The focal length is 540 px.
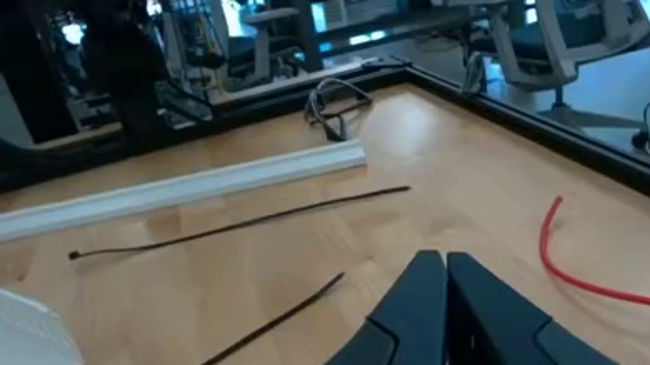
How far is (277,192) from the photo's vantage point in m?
0.55

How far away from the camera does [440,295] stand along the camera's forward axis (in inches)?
3.21

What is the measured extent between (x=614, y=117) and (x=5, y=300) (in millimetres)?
2457

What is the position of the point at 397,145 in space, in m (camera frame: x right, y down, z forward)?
(0.081, -0.040, 0.596)

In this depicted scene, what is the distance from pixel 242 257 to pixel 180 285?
0.05 meters

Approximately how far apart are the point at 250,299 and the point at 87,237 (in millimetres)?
222

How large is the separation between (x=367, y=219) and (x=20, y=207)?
41.4 centimetres

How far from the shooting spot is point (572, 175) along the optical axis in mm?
463

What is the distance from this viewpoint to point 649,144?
2121 millimetres

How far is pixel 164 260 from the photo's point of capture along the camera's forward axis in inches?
18.51

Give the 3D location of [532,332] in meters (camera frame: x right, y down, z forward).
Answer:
(0.027, 0.019, 0.068)

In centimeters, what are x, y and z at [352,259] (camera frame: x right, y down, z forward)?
(2.2, 5.9, 41.7)

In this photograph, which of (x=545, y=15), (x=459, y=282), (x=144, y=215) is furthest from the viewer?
(x=545, y=15)

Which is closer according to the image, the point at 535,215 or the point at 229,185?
the point at 535,215

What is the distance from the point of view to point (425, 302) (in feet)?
0.26

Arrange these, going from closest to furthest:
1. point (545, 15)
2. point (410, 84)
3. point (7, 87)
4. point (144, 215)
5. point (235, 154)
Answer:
1. point (144, 215)
2. point (235, 154)
3. point (410, 84)
4. point (7, 87)
5. point (545, 15)

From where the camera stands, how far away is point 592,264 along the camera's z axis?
354mm

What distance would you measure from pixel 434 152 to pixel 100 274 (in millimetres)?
330

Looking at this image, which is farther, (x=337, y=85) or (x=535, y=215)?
(x=337, y=85)

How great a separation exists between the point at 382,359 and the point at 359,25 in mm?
3567

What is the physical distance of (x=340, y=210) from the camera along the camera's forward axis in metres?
0.49

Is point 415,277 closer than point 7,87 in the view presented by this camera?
Yes

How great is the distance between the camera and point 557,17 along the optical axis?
1810mm
